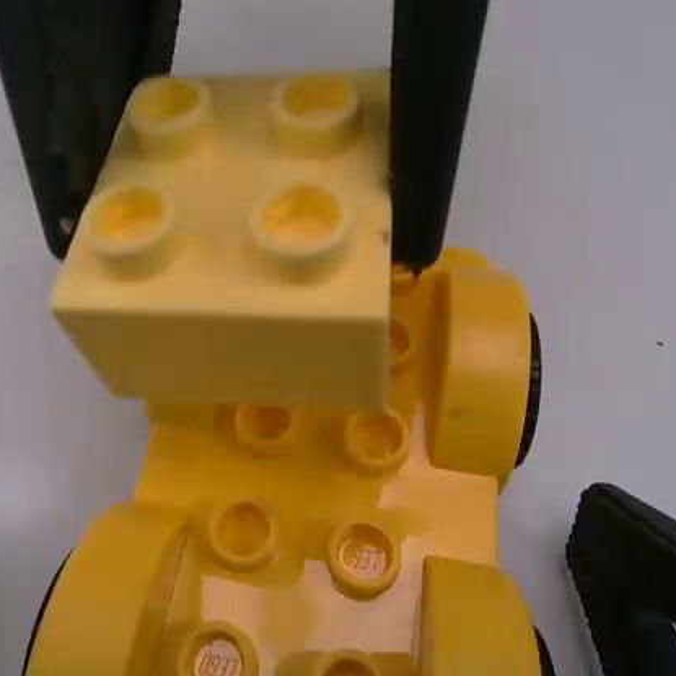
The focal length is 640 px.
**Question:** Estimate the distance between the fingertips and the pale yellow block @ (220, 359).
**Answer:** 1.6in

